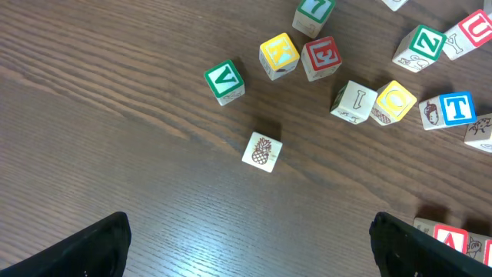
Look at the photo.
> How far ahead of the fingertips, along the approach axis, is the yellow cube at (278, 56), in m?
about 0.18 meters
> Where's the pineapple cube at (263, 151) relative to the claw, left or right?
right
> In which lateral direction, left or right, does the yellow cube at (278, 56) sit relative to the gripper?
right
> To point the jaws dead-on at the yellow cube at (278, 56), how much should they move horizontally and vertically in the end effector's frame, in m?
right by 0.03 meters, up by 0.04 meters
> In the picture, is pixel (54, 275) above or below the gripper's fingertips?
below
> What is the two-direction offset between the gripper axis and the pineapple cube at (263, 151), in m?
right by 0.01 meters, down by 0.04 meters
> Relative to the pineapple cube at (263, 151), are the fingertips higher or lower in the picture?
lower
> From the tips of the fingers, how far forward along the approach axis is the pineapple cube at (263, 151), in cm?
about 13 centimeters
